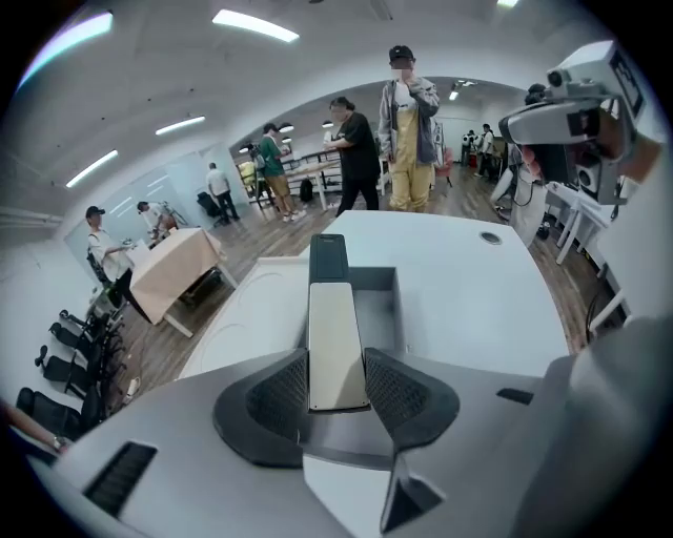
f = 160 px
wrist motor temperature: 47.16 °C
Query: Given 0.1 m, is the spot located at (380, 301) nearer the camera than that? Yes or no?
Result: No
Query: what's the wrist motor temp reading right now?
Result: The wrist motor temperature reads 47.16 °C.
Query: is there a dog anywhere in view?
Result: No, there's no dog in view.
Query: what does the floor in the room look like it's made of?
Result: Wood planks
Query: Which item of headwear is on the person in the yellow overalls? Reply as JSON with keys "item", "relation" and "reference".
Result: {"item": "black cap", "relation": "on", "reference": "head of the person in yellow overalls"}
